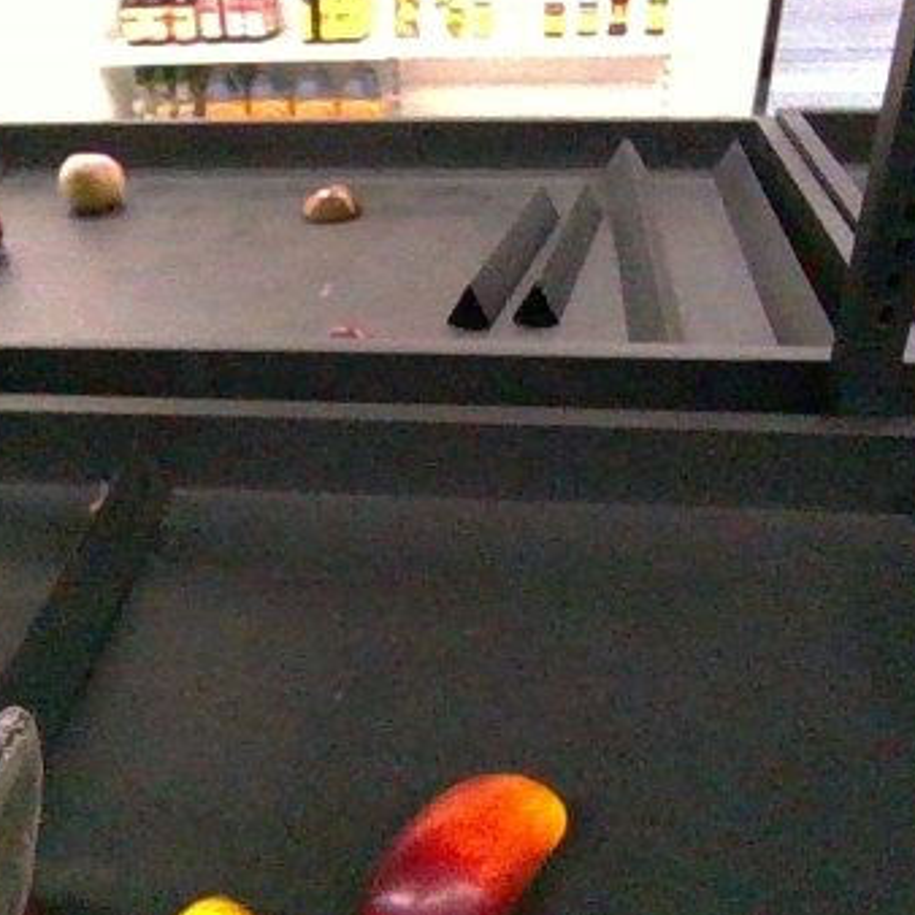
forward distance from the jaw tips along the gripper's pointing direction to the glossy mango seen at (450, 881): 28.1cm
